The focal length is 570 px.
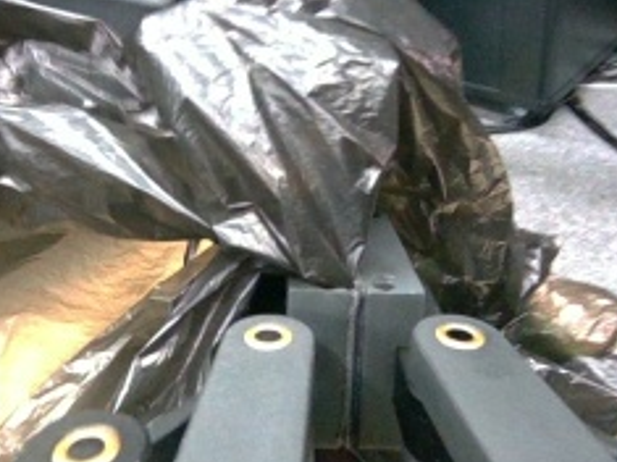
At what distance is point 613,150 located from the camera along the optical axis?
1601 millimetres

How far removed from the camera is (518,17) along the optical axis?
5.018 ft

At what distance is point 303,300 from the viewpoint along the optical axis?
88mm

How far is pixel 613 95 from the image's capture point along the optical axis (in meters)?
1.802

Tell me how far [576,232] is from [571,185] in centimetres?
18.6

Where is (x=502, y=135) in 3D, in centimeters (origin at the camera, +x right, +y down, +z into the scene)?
(58.5, -29.1, 174.1)

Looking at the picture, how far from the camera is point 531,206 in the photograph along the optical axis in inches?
58.75

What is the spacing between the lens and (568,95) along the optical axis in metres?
1.815

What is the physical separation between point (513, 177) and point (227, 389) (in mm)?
1634

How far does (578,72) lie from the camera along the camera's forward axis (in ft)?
5.759

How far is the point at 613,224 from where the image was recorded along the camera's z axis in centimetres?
139.7

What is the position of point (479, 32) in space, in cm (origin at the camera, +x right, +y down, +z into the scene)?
(48.5, -56.6, 162.4)

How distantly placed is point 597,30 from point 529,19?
1.140 ft

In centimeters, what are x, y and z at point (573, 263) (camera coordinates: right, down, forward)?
(60.2, 7.3, 132.9)

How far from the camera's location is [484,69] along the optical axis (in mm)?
1697
